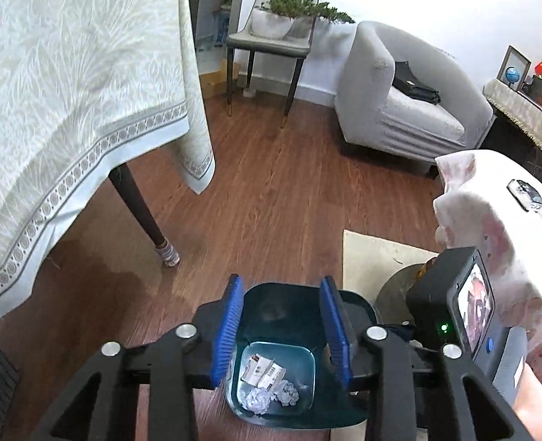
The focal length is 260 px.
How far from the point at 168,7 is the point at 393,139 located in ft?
3.47

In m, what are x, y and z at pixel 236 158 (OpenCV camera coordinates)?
(-0.145, -0.256, 1.061)

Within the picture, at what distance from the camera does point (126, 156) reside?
29.4 centimetres

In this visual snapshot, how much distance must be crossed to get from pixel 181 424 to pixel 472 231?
0.35 meters

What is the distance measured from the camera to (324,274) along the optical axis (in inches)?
29.51

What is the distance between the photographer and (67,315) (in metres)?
0.52

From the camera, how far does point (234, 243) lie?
2.555 feet

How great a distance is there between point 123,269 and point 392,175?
1.19 meters

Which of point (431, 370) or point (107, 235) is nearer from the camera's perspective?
point (431, 370)

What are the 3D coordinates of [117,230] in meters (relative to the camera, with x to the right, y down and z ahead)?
(-0.492, 0.034, 0.735)

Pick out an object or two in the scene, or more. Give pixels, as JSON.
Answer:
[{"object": "teal trash bin", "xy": [352, 411]}]

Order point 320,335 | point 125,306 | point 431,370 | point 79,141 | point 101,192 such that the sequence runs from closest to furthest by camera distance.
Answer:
1. point 431,370
2. point 79,141
3. point 320,335
4. point 125,306
5. point 101,192

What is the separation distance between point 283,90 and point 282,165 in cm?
82.0

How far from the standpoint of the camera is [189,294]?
2.124 ft

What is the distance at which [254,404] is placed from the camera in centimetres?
45.8

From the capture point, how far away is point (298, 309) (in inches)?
18.10

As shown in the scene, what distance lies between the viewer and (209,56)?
2.16 m

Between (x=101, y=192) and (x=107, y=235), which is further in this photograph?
(x=101, y=192)
